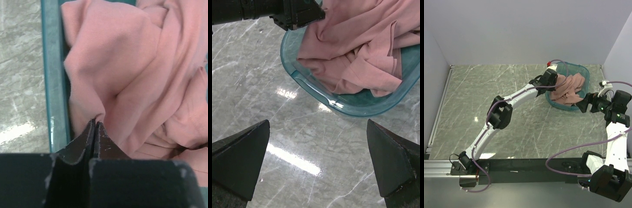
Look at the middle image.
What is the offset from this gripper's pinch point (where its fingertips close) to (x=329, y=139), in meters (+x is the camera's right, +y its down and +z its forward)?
(0.026, 0.054, 0.196)

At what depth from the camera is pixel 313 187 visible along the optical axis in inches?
13.19

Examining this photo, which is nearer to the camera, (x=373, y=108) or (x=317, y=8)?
(x=373, y=108)

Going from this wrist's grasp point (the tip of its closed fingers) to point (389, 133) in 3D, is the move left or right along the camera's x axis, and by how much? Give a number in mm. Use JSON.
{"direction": "right", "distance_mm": 46}

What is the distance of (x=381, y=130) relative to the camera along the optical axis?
0.114 metres

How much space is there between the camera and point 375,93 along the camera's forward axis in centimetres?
29.0

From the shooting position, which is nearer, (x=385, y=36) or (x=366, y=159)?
(x=385, y=36)

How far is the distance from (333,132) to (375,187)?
12.5 cm

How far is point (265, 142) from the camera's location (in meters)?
0.141

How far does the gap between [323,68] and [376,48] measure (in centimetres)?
10.9

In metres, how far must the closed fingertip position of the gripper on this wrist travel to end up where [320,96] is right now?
0.144

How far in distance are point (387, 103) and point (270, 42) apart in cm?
34.8

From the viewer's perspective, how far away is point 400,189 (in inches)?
3.22

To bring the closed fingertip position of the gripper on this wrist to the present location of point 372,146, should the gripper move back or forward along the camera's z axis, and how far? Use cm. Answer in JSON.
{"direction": "back", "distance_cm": 2.1}

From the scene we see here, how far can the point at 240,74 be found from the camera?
0.466 metres

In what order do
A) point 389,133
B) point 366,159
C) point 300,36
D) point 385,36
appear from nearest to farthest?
1. point 389,133
2. point 385,36
3. point 366,159
4. point 300,36

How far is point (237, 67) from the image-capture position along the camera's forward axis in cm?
47.6

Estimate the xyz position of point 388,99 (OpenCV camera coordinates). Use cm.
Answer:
(11.1, -0.7, 25.6)

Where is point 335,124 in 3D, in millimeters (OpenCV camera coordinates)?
(40, 43, 348)

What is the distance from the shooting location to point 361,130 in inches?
12.92

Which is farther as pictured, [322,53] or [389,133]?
[322,53]

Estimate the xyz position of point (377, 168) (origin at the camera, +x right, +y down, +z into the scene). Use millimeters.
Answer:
(43, 45, 117)

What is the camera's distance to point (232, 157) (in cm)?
9.3

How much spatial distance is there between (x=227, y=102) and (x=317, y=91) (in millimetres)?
292

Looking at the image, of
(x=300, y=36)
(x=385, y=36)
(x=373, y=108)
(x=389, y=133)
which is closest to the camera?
(x=389, y=133)

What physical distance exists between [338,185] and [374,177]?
6.9 cm

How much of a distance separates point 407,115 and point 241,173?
0.295m
